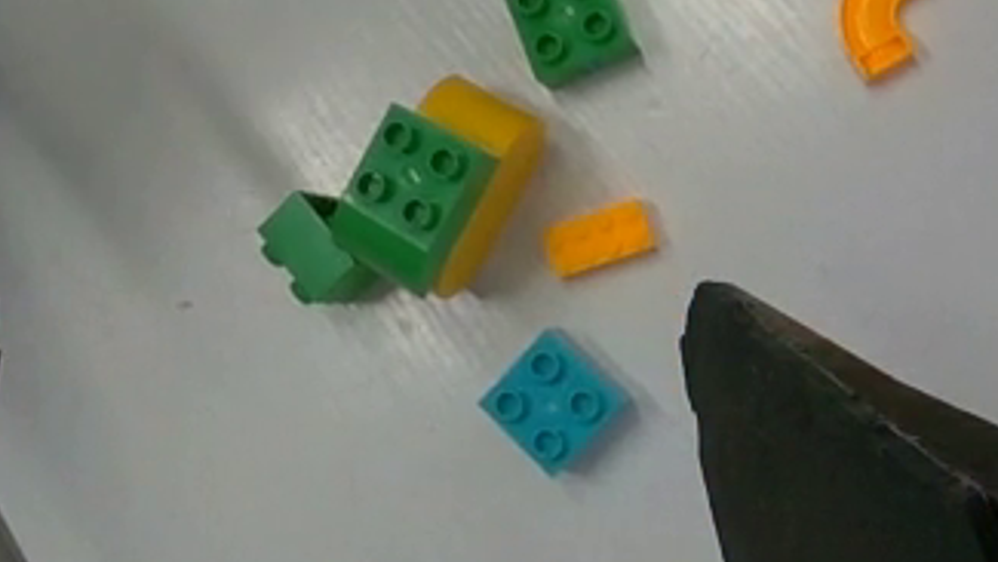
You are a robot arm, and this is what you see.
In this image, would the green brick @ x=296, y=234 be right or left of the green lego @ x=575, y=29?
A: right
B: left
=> B
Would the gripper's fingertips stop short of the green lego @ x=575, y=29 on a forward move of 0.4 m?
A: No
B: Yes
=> A
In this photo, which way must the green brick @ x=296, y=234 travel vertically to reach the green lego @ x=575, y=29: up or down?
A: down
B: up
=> B
